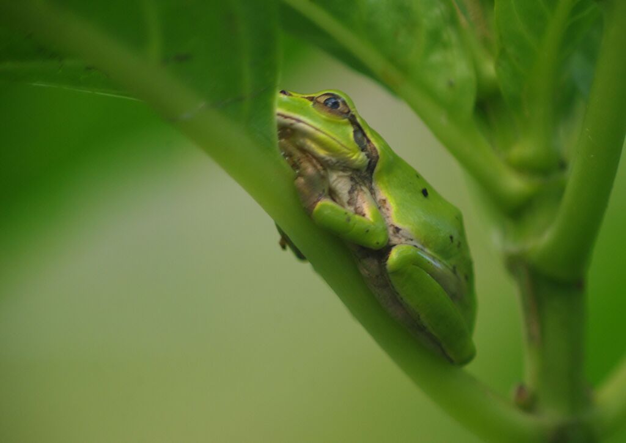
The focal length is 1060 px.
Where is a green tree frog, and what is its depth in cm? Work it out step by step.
Position in the image: (382, 218)
Edges: (291, 92), (474, 353)
Apparent size = sqrt((474 - 291)^2 + (353 - 92)^2) = 319 px
Physical size ≈ 3.3 cm
Distance from the camera = focal length * physical size / apparent size = 1060 * 3.3 / 319 = 11.0 cm
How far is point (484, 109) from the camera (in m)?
0.107
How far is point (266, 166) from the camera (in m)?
0.087
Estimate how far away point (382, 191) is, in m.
0.114
